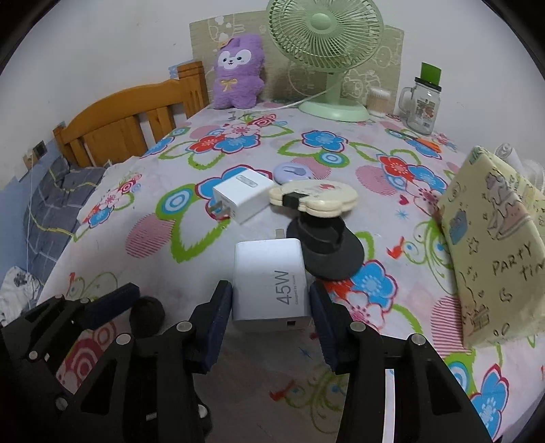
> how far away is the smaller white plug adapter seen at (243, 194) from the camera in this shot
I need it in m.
Approximately 0.18 meters
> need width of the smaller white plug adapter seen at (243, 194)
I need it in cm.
Approximately 5 centimeters
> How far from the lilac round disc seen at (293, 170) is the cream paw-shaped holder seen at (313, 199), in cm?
Approximately 8 centimeters
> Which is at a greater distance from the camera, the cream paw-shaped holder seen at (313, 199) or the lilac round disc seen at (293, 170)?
The lilac round disc
